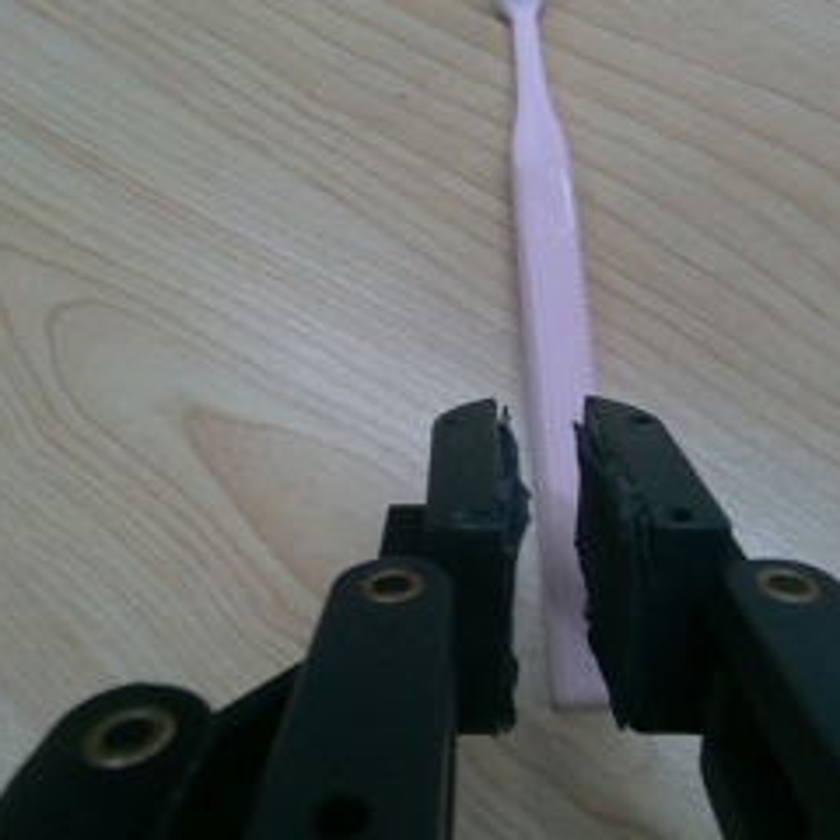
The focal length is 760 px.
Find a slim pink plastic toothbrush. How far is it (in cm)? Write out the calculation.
Location: (547, 264)
Endpoints: (526, 357), (592, 352)
Apparent span = sqrt((592 - 526)**2 + (357 - 352)**2) = 66 px
Real span ~ 1.3 cm
Distance = focal length * real span / apparent span = 760 * 1.3 / 66 = 15.0 cm
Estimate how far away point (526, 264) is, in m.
0.15
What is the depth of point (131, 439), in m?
0.15
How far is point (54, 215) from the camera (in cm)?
17.3
